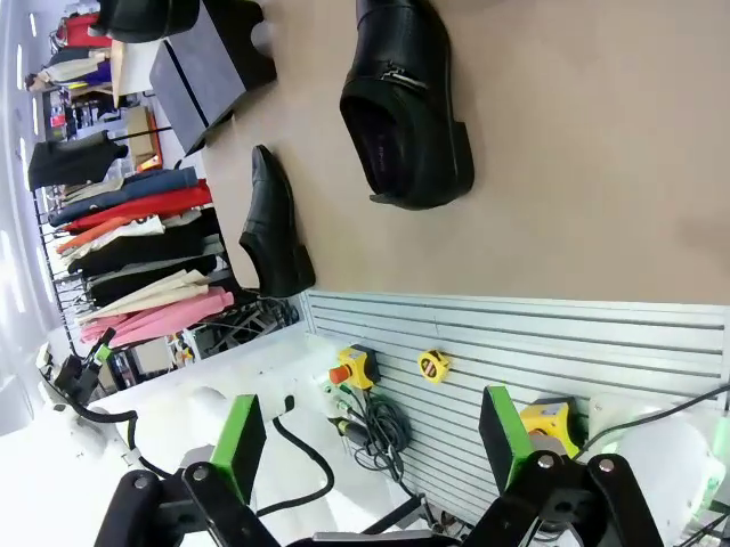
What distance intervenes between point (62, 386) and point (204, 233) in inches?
52.28

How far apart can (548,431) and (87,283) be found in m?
1.840

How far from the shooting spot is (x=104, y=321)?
5.365ft

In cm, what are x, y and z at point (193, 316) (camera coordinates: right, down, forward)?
(-83.9, 16.4, 187.3)

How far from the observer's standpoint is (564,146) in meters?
0.305

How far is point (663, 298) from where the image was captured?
0.273 m

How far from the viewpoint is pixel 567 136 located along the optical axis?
0.300 metres

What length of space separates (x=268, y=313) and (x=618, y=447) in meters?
3.402

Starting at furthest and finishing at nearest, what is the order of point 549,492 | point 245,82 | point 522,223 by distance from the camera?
1. point 245,82
2. point 522,223
3. point 549,492

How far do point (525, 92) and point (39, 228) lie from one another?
7772mm

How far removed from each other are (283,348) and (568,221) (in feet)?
6.615

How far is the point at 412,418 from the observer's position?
0.883 meters

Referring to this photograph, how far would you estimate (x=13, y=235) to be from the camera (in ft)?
14.808

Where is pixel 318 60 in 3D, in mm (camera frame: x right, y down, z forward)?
(-68, -311, 521)

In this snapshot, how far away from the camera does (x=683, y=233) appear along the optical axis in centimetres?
24.5

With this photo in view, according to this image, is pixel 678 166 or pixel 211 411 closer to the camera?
pixel 678 166

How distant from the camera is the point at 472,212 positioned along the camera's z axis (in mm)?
410

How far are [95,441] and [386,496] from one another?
2.761 ft

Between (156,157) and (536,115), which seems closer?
(536,115)

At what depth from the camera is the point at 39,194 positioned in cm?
543.6

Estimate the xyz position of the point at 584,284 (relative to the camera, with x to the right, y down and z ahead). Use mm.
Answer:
(192, 2, 331)

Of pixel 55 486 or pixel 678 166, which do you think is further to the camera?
pixel 55 486

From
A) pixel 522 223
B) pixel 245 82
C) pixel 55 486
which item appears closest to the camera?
pixel 522 223
